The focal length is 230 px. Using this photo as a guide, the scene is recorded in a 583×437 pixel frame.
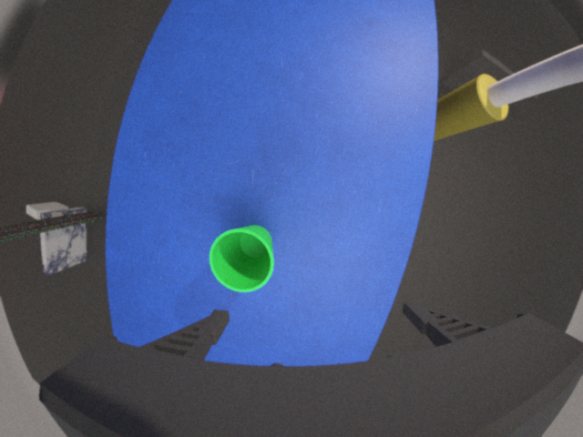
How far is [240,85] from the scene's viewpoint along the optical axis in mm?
293

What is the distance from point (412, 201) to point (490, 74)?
50.33 inches

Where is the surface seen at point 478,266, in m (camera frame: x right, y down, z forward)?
(1.327, 0.339, 1.257)

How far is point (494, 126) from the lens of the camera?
3.709 feet

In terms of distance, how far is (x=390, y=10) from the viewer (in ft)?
0.878

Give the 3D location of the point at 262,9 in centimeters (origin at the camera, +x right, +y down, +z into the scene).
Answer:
(-4.7, -34.5, 27.3)

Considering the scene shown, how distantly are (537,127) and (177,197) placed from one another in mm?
2585

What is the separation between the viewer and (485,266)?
1257mm

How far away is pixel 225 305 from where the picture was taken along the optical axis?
13.14 inches

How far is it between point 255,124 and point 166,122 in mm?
143

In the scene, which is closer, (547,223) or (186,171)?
(186,171)

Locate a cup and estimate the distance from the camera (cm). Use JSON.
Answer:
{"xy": [242, 259], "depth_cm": 30.1}

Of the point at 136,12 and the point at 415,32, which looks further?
the point at 136,12

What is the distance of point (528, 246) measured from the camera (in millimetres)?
1234

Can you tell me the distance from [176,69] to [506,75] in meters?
1.493

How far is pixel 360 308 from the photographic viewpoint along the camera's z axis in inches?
13.04

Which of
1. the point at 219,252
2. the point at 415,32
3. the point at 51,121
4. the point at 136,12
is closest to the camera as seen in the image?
the point at 219,252

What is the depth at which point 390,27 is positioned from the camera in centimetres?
27.3
